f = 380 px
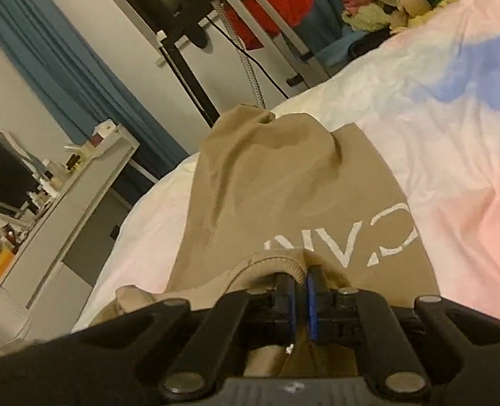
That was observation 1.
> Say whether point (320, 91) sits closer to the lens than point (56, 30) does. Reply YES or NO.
YES
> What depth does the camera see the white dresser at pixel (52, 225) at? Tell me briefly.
133.8cm from the camera.
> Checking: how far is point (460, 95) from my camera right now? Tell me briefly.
I'd estimate 33.5cm.
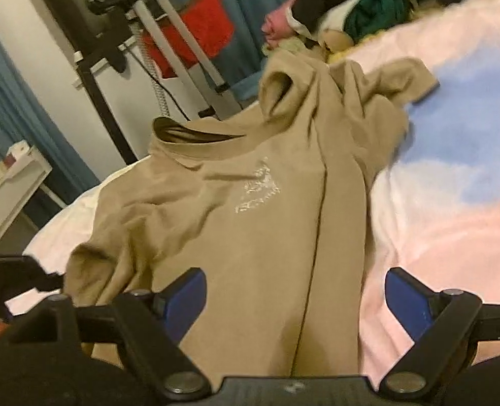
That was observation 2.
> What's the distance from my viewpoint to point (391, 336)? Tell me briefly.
It's 19.3cm away.
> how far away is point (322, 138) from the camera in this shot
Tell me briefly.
The depth is 35.0cm.
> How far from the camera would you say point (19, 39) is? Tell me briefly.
Depth: 151.2cm.
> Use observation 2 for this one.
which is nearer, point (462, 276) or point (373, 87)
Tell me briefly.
Point (462, 276), it seems.
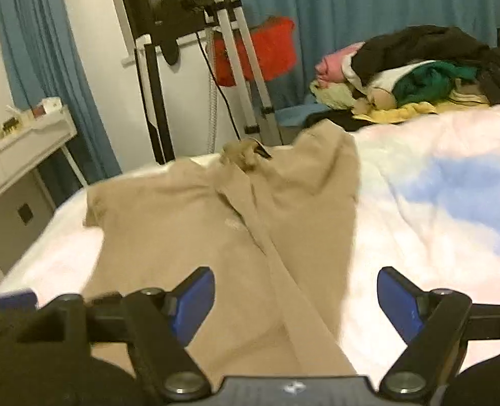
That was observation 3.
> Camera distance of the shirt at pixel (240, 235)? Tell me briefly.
46.2cm or so.
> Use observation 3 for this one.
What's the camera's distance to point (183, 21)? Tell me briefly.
The depth is 167.0cm.
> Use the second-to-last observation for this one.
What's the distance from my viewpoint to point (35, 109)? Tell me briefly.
It's roughly 165.1cm from the lens.
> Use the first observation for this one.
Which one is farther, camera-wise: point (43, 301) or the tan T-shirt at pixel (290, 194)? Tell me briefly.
Point (43, 301) is the farther one.
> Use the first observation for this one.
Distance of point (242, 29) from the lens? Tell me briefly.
Its depth is about 109.7cm.
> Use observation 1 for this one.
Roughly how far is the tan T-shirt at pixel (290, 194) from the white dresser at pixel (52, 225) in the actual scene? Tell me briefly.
My estimate is 126.8cm.
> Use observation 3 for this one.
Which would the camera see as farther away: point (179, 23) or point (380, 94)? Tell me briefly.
It's point (179, 23).
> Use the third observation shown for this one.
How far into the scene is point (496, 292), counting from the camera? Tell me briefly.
Maybe 28.9cm.
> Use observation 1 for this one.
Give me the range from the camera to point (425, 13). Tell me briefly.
94.7cm, roughly.
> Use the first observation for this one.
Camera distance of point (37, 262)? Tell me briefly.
The depth is 122.7cm.
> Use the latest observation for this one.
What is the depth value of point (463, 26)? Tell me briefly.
I'd say 133.6cm.
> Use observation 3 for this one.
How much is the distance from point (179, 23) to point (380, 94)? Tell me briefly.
Roughly 106.7cm in a straight line.
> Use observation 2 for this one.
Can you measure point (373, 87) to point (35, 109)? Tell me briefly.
Approximately 181.9cm.
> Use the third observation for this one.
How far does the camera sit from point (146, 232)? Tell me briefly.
52.7cm or so.
